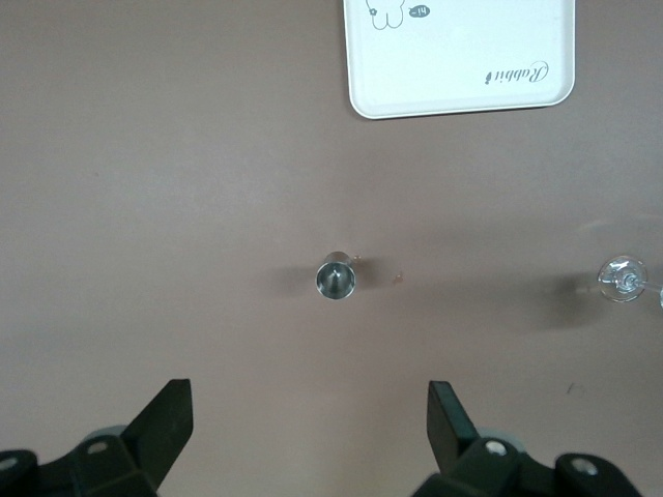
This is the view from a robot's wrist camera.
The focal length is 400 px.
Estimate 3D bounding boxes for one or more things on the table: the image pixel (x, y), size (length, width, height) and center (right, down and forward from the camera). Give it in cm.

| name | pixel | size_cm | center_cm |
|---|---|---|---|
| small metal cup | [336, 280] | [4.7, 4.7, 11.6] | [0.8, 3.1, 53.7] |

